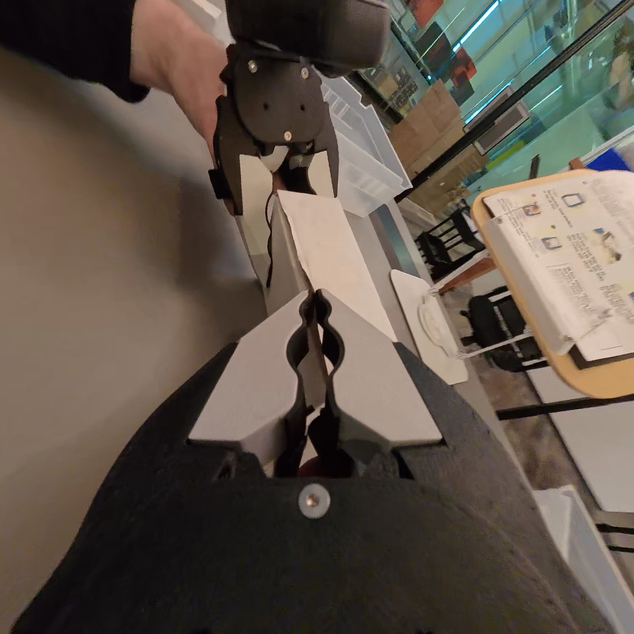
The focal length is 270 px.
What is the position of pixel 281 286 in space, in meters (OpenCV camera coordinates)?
(-0.027, -0.024, 0.204)

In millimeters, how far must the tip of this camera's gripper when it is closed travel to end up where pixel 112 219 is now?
181

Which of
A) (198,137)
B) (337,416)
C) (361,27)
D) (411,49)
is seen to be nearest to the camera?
(337,416)

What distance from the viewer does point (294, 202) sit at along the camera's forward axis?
0.194m

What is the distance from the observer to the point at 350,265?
185mm

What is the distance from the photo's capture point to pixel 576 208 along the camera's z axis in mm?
415

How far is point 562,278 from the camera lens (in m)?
0.375

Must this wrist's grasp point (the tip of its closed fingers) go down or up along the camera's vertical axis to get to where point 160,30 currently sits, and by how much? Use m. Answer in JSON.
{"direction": "up", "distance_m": 0.184}

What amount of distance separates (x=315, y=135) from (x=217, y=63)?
0.265ft

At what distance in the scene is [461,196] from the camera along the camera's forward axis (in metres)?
3.903

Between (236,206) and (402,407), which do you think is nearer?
(402,407)

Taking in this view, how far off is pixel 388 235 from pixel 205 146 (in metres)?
0.389

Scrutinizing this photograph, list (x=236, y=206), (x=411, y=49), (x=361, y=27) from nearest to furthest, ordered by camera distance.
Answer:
1. (x=361, y=27)
2. (x=236, y=206)
3. (x=411, y=49)

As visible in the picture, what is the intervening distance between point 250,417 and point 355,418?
2.7 centimetres

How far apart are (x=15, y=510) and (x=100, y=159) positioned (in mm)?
246

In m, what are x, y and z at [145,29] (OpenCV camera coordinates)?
(-0.119, -0.199, 0.185)

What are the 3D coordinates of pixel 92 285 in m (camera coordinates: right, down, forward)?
(-0.153, -0.022, 0.182)

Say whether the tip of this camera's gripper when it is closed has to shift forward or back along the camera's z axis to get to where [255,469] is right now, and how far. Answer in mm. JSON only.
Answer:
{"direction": "back", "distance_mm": 95}

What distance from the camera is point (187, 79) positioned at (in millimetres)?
193

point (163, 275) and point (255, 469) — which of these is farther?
point (163, 275)

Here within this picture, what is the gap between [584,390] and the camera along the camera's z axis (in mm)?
327

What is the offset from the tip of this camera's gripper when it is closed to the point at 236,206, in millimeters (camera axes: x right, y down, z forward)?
(-60, -67, 46)

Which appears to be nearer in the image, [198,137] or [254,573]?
[254,573]

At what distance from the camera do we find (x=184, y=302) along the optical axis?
0.219 meters

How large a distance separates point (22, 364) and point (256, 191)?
0.177m

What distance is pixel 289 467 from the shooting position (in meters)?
0.207

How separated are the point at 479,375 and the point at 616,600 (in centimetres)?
271.6
